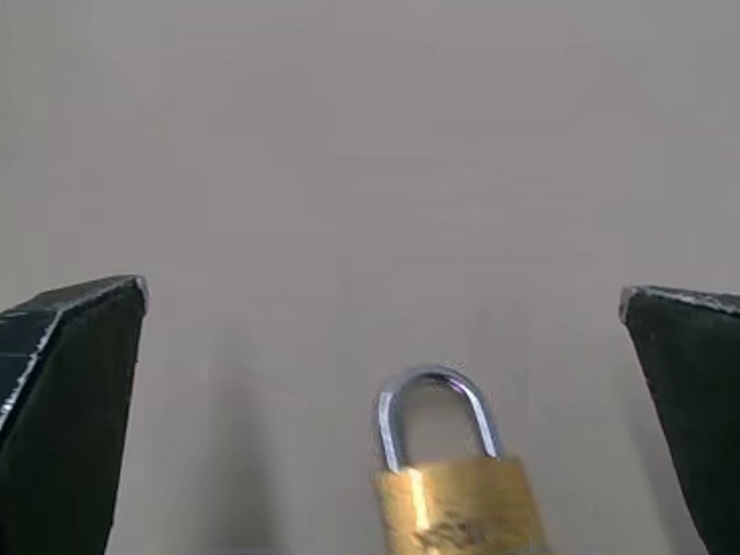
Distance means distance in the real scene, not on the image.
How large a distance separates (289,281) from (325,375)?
22 millimetres

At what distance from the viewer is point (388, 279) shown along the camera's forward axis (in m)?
0.157

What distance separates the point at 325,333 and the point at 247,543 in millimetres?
41

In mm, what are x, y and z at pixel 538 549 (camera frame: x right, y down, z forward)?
(26, 42, 124)

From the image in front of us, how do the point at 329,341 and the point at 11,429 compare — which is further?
the point at 329,341

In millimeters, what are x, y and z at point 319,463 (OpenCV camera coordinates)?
(-9, 32, 138)

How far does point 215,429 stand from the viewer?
14.0cm

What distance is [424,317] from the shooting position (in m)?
0.152

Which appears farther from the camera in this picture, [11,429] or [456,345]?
[456,345]

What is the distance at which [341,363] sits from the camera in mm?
147

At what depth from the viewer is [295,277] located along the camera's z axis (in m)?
0.157

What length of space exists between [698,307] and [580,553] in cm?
5.7

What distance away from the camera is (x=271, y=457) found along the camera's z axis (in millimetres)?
138

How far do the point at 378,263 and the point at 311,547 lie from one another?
57 millimetres

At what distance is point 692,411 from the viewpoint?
3.58 inches

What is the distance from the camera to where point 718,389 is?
3.32 inches
